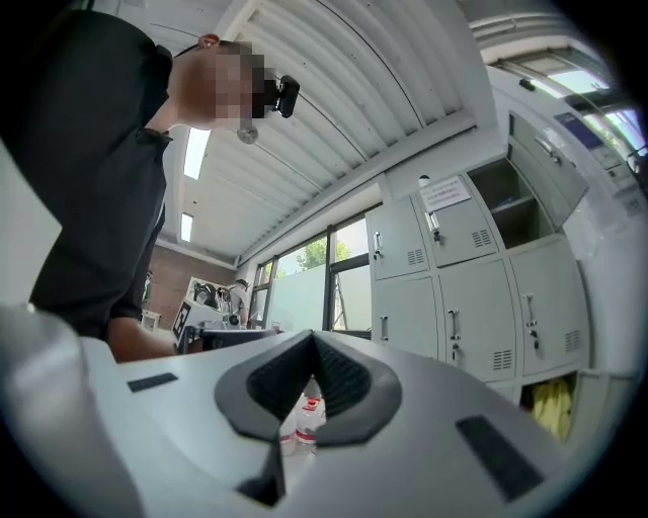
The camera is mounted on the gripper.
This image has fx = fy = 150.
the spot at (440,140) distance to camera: 3.3 ft.
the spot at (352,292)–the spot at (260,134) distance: 6.7 ft.
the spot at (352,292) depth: 5.8 ft.
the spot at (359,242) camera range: 6.1 ft.
